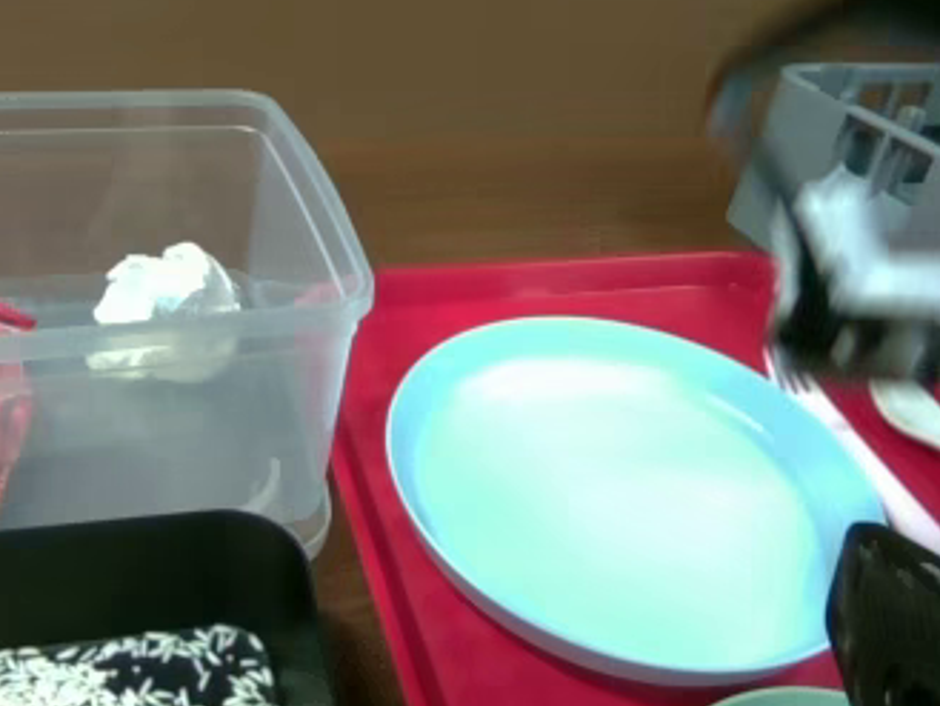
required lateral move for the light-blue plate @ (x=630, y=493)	Right.
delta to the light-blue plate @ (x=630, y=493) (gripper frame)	0.094 m right, 0.171 m down, 0.208 m forward.
